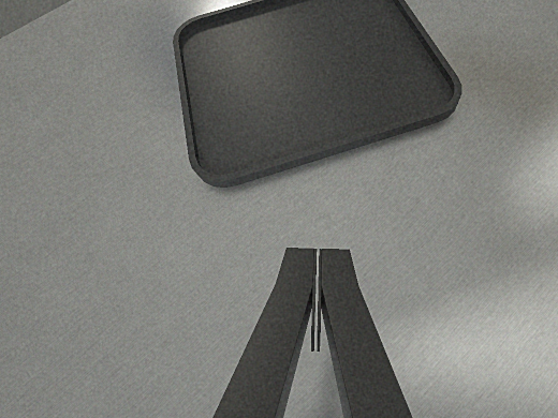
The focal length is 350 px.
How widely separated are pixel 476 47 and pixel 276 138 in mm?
223

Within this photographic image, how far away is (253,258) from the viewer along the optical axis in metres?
0.278

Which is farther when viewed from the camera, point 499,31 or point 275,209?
point 499,31

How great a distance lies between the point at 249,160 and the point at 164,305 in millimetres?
134

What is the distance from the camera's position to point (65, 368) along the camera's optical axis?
27.7cm

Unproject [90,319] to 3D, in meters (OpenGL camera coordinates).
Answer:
(-0.139, -0.082, -0.287)

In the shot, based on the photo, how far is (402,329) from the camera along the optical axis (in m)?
0.236

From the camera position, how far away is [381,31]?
0.343 meters

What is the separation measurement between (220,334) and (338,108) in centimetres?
21.4

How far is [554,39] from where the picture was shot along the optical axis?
300mm

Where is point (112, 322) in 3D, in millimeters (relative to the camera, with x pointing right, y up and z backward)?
(-122, -83, -283)

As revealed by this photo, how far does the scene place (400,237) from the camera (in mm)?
259

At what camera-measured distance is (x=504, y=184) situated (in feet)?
0.843

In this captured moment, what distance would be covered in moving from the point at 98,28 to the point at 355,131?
0.358m

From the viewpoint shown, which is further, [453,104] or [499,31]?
[499,31]

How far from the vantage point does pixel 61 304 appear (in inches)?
11.71

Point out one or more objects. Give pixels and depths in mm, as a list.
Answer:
- tray [306, 77]: 338 mm
